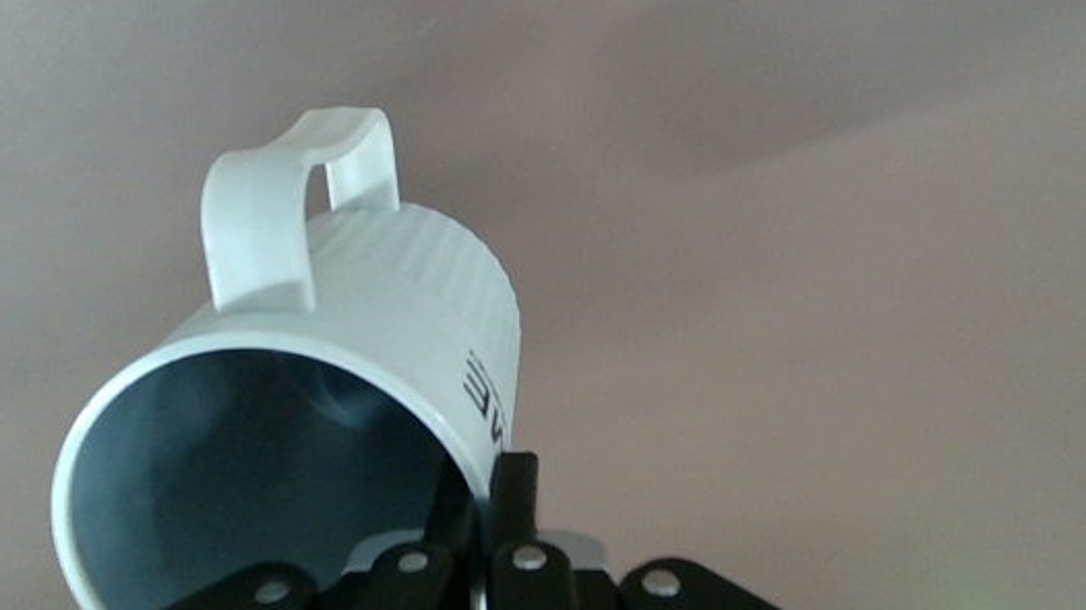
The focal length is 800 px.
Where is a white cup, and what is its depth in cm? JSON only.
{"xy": [288, 429], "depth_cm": 20.2}
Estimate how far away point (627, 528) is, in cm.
46.6
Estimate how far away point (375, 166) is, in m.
0.195
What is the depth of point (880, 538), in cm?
45.2
